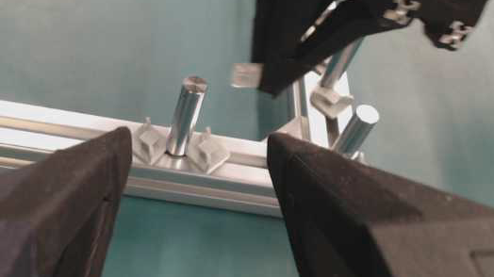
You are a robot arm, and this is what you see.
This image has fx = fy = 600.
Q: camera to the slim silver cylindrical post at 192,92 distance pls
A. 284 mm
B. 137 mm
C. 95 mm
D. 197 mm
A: A. 284 mm
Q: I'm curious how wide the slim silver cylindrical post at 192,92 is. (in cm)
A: 1.2 cm.
